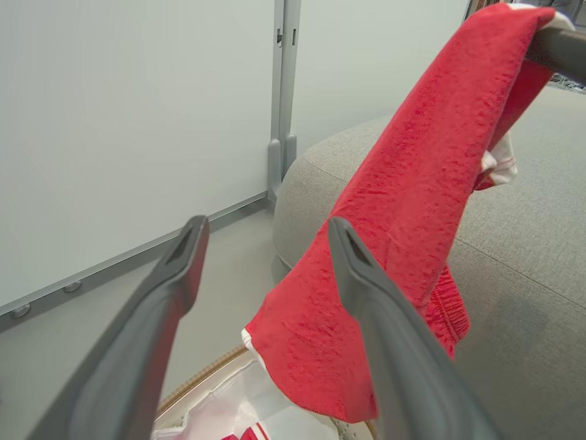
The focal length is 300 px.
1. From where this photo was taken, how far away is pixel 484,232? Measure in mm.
380
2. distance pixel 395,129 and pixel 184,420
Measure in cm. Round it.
42
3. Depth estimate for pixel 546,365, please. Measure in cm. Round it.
33
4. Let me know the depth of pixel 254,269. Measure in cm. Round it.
74
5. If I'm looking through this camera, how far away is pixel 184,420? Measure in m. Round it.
0.37
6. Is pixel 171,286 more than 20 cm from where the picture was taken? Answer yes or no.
No
